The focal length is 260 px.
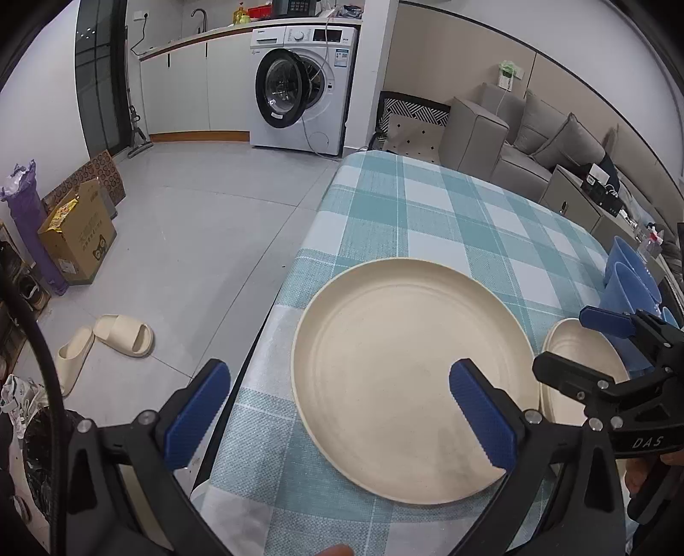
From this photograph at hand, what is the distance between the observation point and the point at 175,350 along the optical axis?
0.619m

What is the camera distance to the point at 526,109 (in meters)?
1.098

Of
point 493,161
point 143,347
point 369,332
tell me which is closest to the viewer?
point 369,332

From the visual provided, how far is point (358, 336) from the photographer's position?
0.658 feet

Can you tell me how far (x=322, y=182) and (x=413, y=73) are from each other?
3.797ft

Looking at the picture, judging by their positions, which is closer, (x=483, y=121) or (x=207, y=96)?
(x=483, y=121)

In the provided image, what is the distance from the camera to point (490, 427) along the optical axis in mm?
70

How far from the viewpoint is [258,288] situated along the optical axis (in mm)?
803

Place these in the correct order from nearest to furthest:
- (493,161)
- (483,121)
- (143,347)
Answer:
(143,347) → (483,121) → (493,161)

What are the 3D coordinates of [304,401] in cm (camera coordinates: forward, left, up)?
(15.0, 2.2, -7.3)

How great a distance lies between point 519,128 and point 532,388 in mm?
1945

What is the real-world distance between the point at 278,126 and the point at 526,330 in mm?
1459

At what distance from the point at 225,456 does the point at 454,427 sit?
15.9 centimetres

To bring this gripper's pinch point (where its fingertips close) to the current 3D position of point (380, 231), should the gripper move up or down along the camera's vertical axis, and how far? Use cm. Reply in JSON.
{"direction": "up", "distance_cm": 9.5}

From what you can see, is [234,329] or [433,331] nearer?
[433,331]

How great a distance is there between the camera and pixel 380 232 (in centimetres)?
29.8

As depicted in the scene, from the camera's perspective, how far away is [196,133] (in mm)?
1588

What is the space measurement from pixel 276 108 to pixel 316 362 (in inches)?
59.44

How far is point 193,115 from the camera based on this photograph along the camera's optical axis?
1465 mm

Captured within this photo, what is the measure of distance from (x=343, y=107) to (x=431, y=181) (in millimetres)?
1168

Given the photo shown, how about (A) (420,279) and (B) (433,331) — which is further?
(A) (420,279)

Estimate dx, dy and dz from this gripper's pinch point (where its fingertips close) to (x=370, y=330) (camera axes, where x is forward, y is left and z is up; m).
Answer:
(0.074, -0.024, -0.002)

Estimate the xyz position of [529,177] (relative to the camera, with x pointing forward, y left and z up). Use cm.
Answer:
(101.6, -98.4, 55.2)

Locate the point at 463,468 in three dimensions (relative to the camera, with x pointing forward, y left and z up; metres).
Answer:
(0.133, -0.085, -0.127)

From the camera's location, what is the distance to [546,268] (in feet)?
0.996

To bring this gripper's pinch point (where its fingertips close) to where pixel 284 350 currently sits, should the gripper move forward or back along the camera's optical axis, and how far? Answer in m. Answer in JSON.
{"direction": "forward", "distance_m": 0.058}

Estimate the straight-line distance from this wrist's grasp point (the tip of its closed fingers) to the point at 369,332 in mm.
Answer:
77
